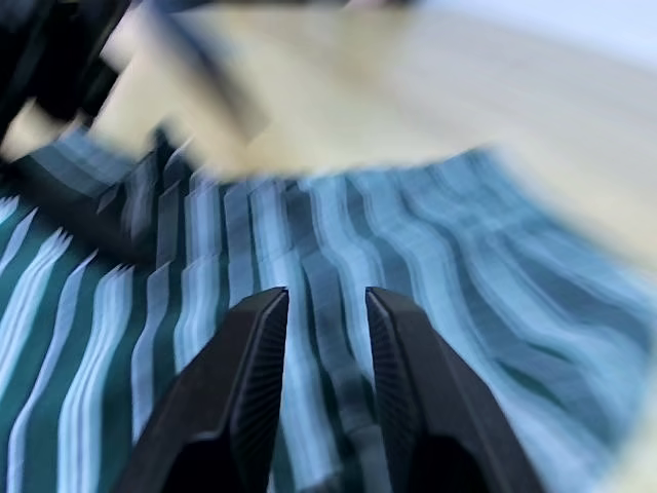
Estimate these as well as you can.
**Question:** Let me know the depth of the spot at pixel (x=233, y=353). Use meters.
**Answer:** 0.064 m

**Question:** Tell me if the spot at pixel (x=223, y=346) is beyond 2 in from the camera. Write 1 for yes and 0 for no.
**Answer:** 1

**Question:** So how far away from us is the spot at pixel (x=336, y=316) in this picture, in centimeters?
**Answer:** 14.3 cm

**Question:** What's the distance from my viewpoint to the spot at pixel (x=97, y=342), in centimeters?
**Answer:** 14.2 cm

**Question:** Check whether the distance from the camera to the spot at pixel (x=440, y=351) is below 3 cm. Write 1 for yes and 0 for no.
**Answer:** 0

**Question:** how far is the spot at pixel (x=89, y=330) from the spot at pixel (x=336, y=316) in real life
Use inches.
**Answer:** 4.5 in

